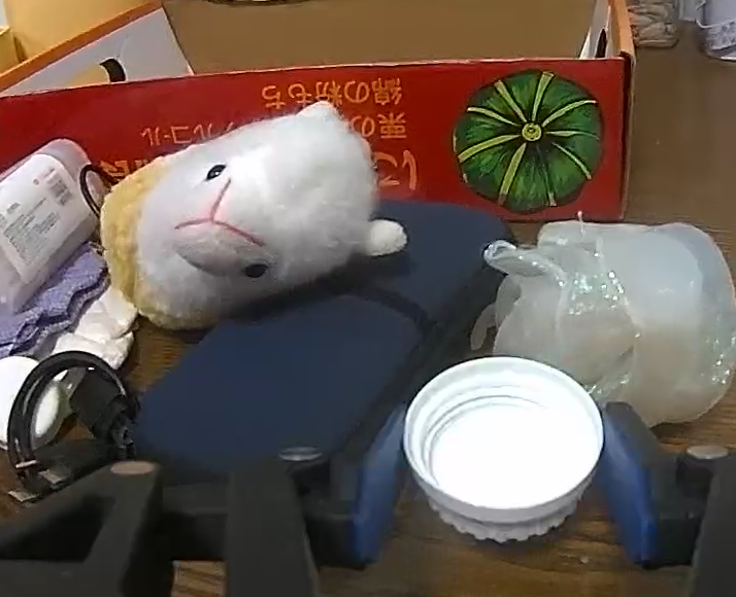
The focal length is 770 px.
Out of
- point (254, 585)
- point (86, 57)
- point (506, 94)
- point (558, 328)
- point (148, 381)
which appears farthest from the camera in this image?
point (86, 57)

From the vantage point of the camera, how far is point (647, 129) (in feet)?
1.280

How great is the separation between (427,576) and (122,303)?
0.160 meters

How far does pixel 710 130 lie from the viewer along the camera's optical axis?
0.379 meters

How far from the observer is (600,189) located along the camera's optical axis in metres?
0.296

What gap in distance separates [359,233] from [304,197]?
2.0 cm

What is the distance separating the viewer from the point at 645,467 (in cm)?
10.3

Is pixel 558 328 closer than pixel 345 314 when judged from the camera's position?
Yes

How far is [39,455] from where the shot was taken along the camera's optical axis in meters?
0.205

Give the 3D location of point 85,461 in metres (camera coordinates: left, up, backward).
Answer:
(0.080, -0.046, -0.202)

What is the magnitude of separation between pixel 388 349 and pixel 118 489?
0.400ft

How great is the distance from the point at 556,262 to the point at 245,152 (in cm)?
8.7

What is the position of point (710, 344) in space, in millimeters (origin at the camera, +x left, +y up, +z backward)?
(-81, -12, -172)

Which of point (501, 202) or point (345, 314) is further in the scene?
point (501, 202)

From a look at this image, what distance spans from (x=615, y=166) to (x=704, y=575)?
0.807 feet

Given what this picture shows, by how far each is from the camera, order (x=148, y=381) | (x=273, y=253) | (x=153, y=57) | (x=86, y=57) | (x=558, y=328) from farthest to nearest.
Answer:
(x=153, y=57) → (x=86, y=57) → (x=148, y=381) → (x=273, y=253) → (x=558, y=328)

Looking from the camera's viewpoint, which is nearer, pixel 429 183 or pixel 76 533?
pixel 76 533

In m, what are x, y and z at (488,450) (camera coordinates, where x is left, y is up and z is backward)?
(-0.021, -0.027, -0.133)

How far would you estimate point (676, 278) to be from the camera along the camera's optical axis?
0.172 meters

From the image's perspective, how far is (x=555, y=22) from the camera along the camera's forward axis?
473 mm

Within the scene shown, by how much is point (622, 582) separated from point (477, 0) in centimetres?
41.0

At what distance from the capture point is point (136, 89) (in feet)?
1.048

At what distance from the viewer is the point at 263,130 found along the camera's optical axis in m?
0.213
